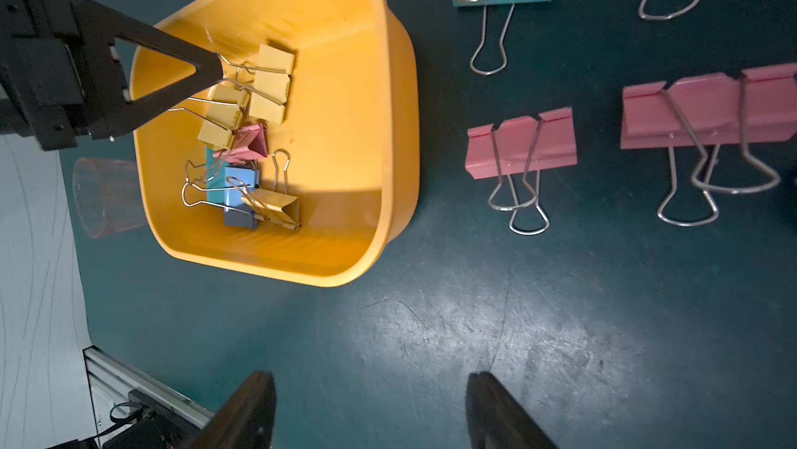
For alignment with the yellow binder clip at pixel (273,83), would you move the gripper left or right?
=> left
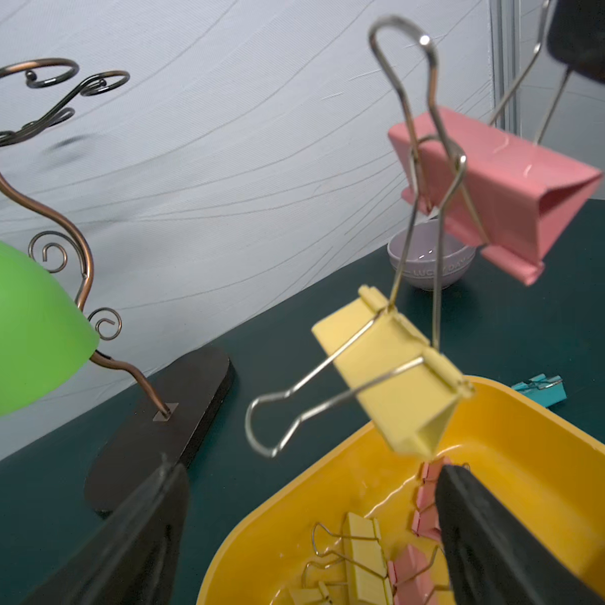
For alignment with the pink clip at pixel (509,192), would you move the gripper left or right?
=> right
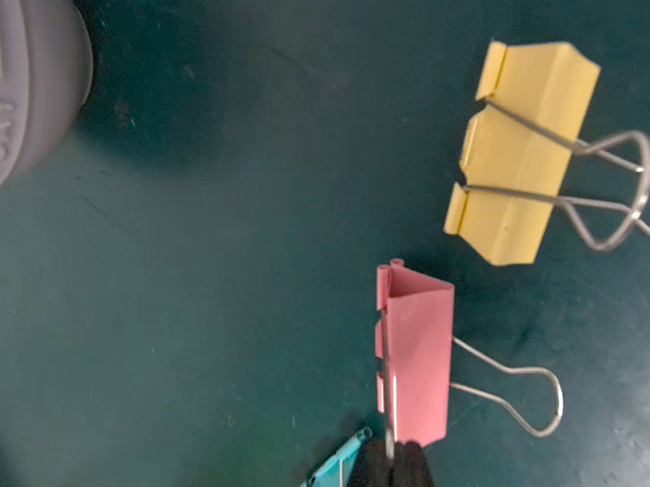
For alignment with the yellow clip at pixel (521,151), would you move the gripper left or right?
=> right
